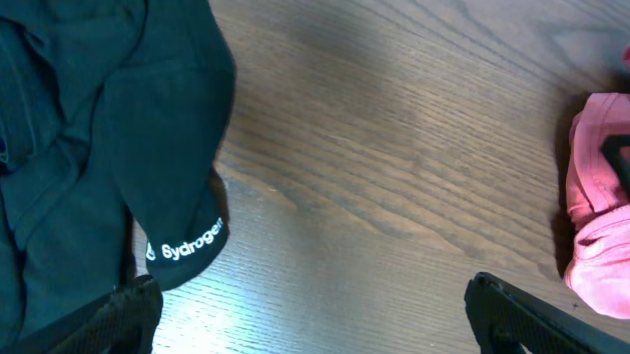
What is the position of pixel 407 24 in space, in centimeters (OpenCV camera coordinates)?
(8.8, -14.6, 31.0)

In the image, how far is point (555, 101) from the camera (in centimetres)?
33.3

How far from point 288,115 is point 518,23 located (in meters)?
0.26

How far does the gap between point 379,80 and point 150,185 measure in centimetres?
21.1

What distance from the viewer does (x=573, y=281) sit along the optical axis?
30.4cm

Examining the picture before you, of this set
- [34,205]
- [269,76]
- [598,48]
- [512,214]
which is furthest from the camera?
[598,48]

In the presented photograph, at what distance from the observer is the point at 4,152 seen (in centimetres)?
20.9

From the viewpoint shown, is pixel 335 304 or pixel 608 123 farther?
pixel 608 123

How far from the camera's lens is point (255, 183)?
26.9 cm

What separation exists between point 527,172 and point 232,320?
305 millimetres

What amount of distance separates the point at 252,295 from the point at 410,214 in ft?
0.50

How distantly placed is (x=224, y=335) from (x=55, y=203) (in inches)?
6.11

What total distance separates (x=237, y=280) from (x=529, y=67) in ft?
1.15

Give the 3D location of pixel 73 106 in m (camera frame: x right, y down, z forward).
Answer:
(-0.171, -0.050, 0.229)

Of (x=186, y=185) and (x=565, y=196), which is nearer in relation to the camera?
(x=186, y=185)

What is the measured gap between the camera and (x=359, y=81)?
0.29m

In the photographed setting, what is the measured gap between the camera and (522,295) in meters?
0.08

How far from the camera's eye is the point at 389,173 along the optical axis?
0.956 feet

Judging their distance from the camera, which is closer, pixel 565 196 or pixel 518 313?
pixel 518 313

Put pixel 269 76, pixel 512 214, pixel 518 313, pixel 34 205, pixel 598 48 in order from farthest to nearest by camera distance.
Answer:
pixel 598 48, pixel 512 214, pixel 269 76, pixel 34 205, pixel 518 313

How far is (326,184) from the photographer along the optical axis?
0.918 ft

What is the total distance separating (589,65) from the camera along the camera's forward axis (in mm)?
345

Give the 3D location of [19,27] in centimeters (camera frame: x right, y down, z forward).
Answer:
(-21.0, -10.6, 22.9)
